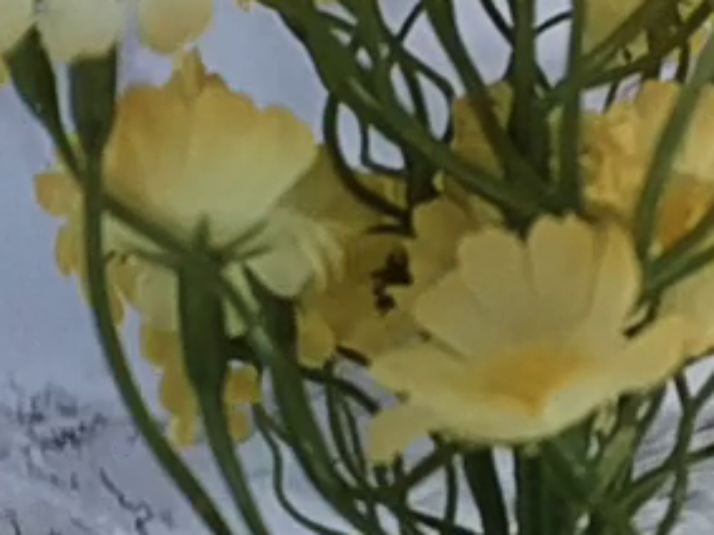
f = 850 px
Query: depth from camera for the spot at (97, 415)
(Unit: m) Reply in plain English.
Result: The spot at (97, 415) appears at a camera distance of 0.199 m.
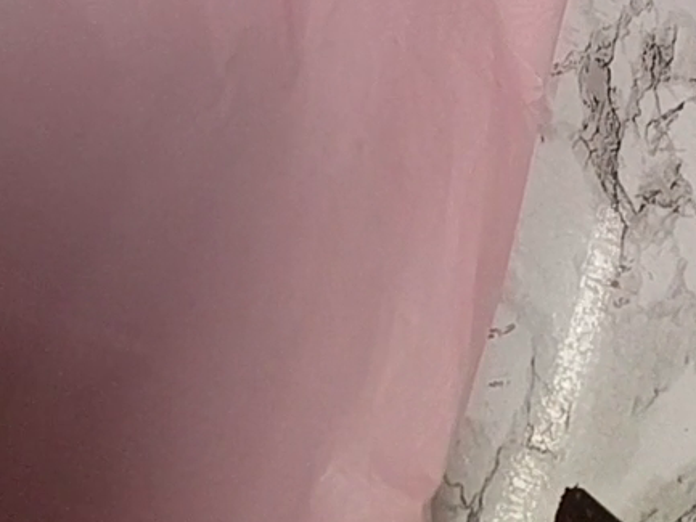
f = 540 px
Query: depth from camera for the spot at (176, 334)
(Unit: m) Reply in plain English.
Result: The spot at (176, 334) appears at a camera distance of 0.136 m.
